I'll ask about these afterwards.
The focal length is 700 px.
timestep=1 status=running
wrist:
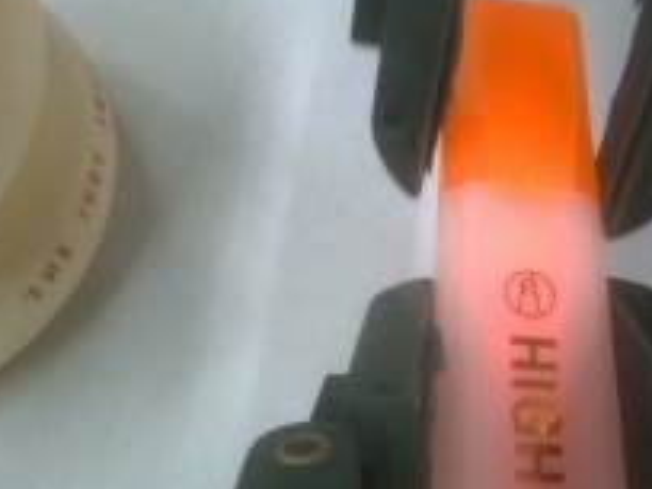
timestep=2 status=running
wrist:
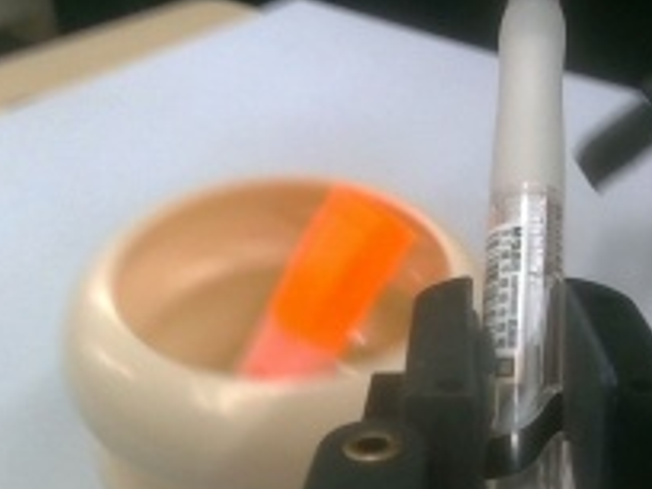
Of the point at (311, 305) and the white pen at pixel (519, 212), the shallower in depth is the white pen at pixel (519, 212).
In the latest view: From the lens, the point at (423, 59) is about 533 millimetres away.
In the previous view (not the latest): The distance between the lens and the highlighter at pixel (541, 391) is 72 millimetres.
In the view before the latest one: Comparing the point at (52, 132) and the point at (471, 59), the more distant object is the point at (52, 132).
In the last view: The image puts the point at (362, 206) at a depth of 186 millimetres.
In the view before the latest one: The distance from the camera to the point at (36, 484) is 143 millimetres.
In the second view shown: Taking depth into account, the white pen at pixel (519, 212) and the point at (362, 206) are 53 millimetres apart.
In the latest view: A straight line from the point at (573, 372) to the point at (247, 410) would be 69 millimetres long.
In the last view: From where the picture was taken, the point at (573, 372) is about 95 millimetres away.
